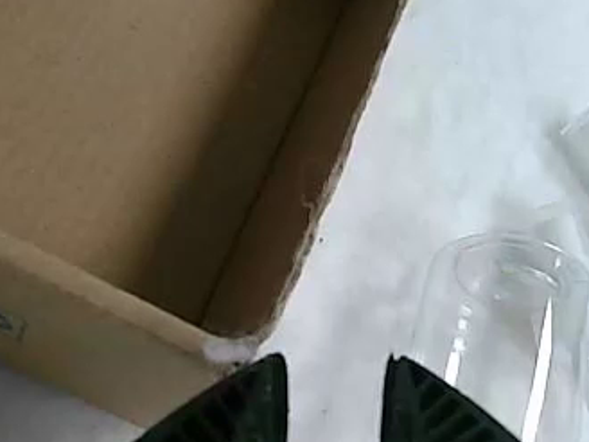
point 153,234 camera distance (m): 0.21
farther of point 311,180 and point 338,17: point 338,17
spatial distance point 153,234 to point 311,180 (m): 0.06
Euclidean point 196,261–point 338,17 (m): 0.10
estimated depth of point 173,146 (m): 0.22
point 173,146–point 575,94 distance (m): 0.16
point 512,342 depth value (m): 0.24
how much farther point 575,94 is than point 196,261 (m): 0.09
